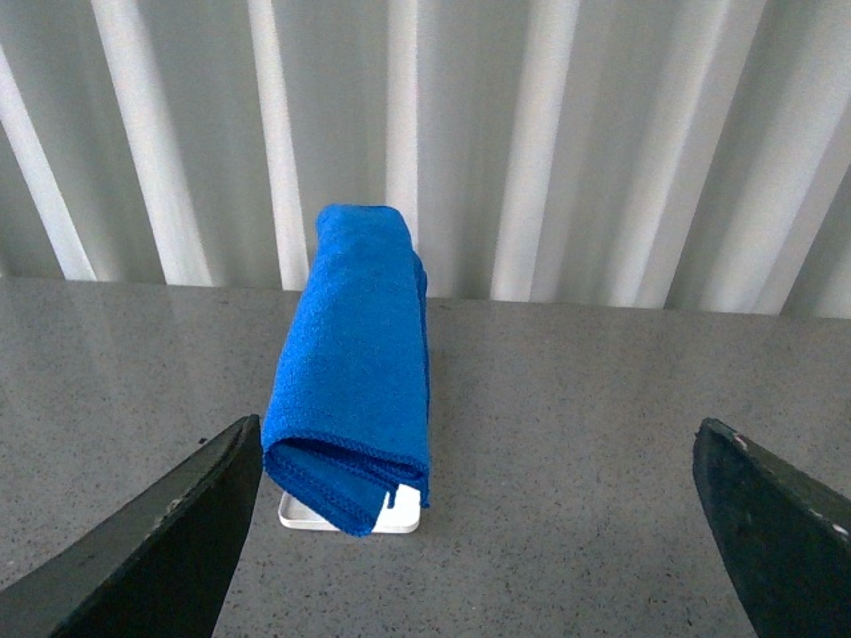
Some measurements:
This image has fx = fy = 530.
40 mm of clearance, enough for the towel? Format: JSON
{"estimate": false}
